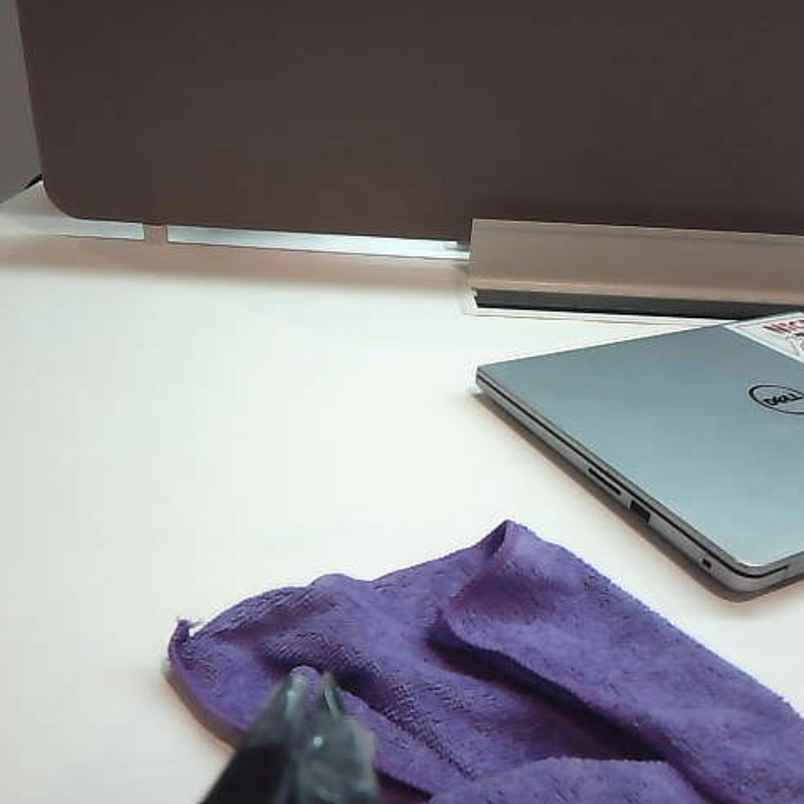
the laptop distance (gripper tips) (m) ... 0.416
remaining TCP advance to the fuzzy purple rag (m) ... 0.141
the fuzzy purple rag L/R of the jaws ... right
